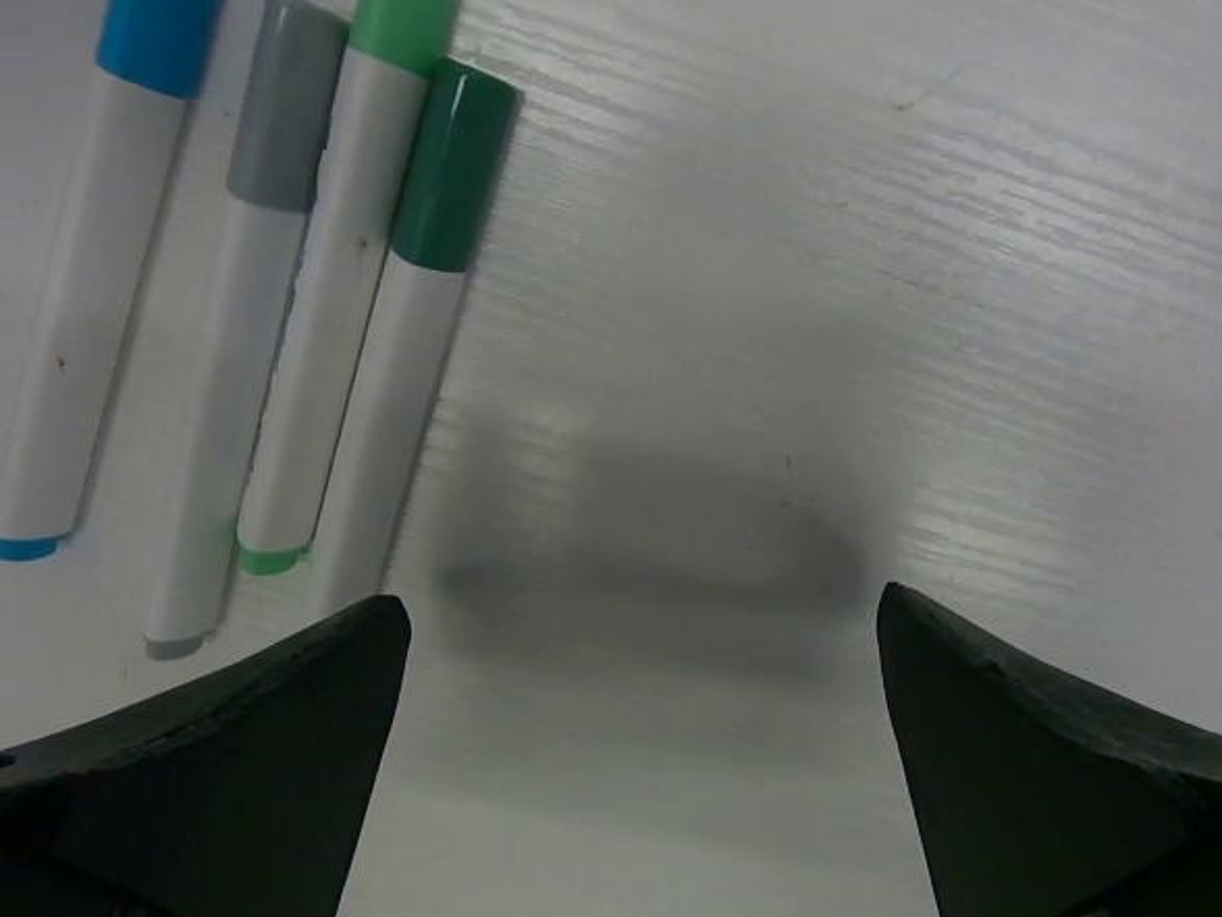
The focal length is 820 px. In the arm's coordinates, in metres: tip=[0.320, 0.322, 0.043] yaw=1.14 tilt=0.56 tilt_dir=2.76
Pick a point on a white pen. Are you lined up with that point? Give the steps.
White pen: at (154, 42)
Where the gripper would land: (644, 580)
Gap right in the image ≈ -0.072 m
Gap up in the image ≈ 0.095 m
Image right, in the arm's axes = (cos(yaw), sin(yaw)) = (cos(1.14), sin(1.14)) = (0.418, 0.909)
Image up, in the arm's axes = (-sin(yaw), cos(yaw)) = (-0.909, 0.418)
Move = gap right · image right + gap up · image up = -0.072 · (0.418, 0.909) + 0.095 · (-0.909, 0.418) = (-0.116, -0.026) m
New position = tip + move = (0.320, 0.322) + (-0.116, -0.026) = (0.204, 0.296) m
Distance to move = √((-0.116)² + (-0.026)²) = 0.119 m
Lined up (within 0.02 m)? 0.119 ≥ 0.02, so no
